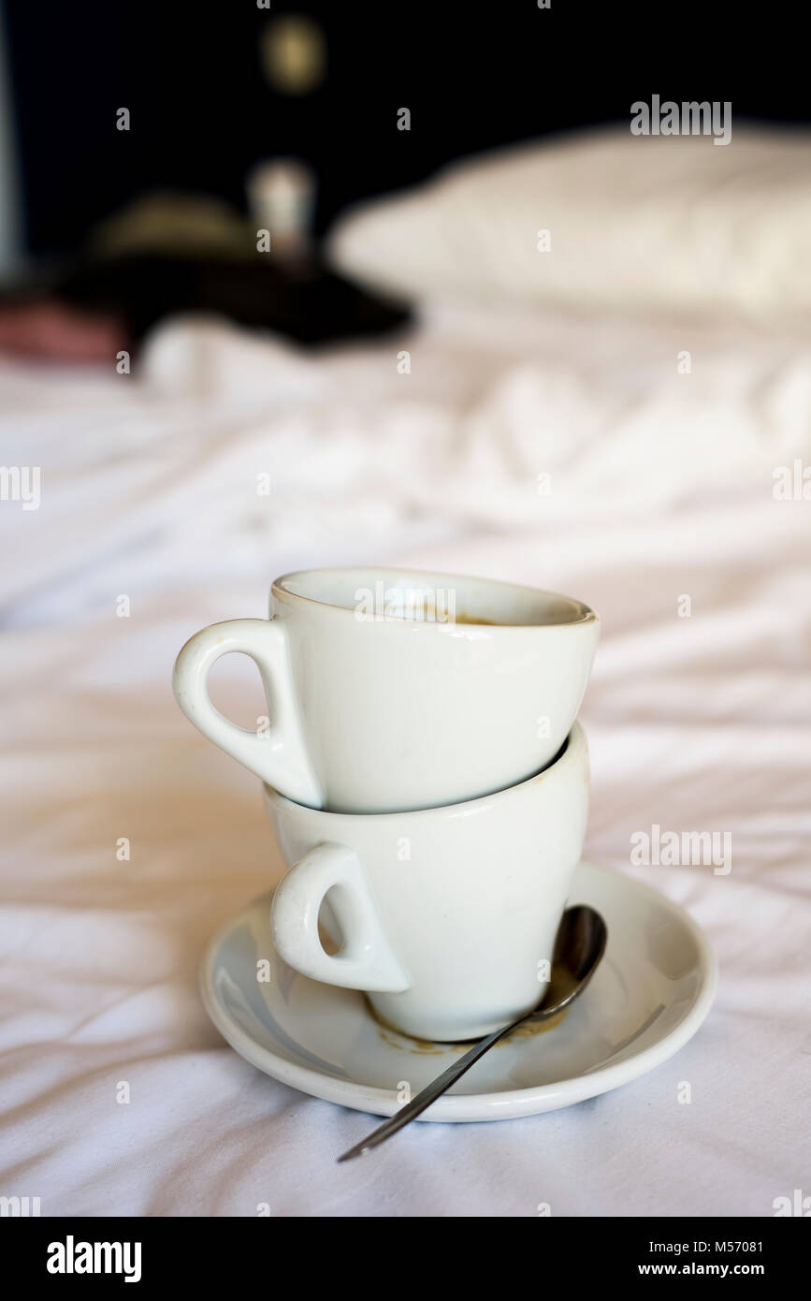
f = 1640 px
A straight line from the lower cup @ (437, 898) to the surface at (810, 1103) would be 11 centimetres long.
The upper tilted cup @ (400, 684) appears at a camera distance of 44 centimetres.
The depth of the lower cup @ (437, 898) is 44 centimetres.
The cup rim @ (384, 573) lies at roughly 49 centimetres from the camera.
The white ceramic saucer @ (514, 1070) sits 44 centimetres from the camera.
The surface at (179, 1032) sits 47 centimetres from the camera.
The surface at (810, 1103) is at a depth of 43 centimetres.
From the lens, the surface at (566, 1000) is about 46 centimetres away.
